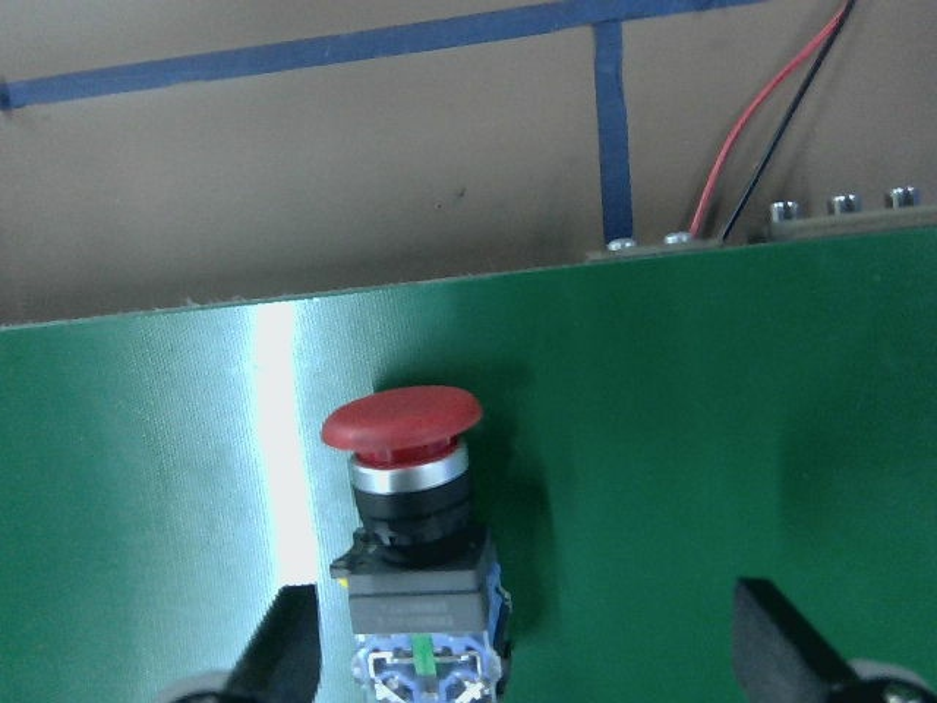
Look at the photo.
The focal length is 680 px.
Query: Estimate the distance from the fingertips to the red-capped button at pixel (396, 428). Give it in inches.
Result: roughly 1.9in
